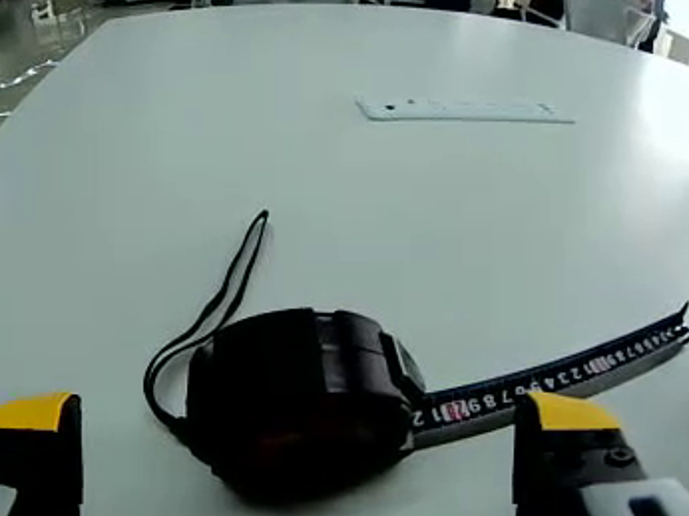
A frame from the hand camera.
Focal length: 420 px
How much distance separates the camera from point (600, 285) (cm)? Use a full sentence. The camera sees point (600, 285) at a depth of 27.4 cm.
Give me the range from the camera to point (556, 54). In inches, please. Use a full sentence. Point (556, 54) has a depth from the camera of 29.6 in.
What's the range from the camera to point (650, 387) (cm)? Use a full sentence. Point (650, 387) has a depth from the camera of 21.2 cm.
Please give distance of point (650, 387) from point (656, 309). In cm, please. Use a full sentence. Taking depth into account, point (650, 387) and point (656, 309) are 7.6 cm apart.
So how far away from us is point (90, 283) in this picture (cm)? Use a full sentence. In camera coordinates, point (90, 283) has a depth of 23.6 cm.
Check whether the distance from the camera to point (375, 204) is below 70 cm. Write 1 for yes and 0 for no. 1
